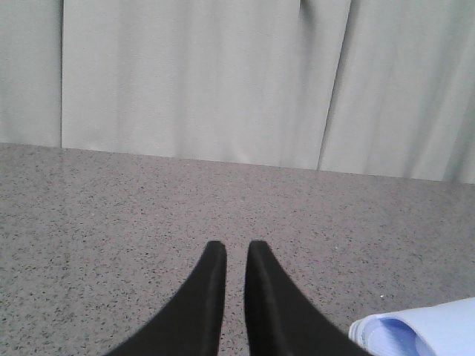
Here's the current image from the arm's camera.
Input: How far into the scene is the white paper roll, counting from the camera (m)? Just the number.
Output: 0.285
